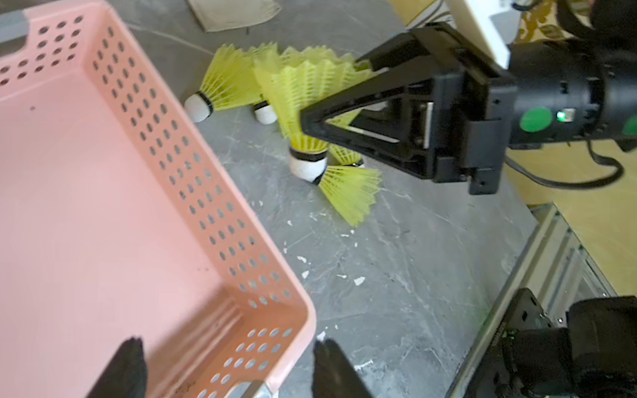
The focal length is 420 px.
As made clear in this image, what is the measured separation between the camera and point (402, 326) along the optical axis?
50.5cm

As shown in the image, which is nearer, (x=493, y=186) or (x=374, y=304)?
(x=493, y=186)

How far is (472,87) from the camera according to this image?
0.221 meters

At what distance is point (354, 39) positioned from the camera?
2.061ft

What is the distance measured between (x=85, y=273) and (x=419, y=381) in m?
0.353

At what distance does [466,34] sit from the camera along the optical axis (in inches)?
8.77

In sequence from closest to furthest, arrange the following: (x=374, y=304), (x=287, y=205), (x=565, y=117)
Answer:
(x=565, y=117)
(x=287, y=205)
(x=374, y=304)

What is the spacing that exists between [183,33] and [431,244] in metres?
0.386

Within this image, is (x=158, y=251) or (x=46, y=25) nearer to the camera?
(x=46, y=25)

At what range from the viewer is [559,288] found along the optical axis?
0.723 m

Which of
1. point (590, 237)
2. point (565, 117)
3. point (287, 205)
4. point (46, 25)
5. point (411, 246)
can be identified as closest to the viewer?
point (565, 117)

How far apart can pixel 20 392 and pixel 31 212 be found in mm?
113

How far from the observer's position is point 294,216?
0.454 metres

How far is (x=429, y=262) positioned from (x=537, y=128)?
0.345 metres

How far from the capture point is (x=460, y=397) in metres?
0.524

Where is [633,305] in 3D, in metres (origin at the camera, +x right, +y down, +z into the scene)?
(0.285, 0.085, 0.495)

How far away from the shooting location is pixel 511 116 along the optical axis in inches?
8.65

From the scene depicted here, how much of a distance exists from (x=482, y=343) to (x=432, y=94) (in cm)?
42.4

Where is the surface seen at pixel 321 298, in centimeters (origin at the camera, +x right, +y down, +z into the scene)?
(-0.2, 8.8, 44.6)

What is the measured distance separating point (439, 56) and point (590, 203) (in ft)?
2.169

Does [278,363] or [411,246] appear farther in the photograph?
[411,246]

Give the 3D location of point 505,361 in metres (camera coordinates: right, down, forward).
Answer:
(0.201, 0.165, 0.576)

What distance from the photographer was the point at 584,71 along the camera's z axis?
0.233 m
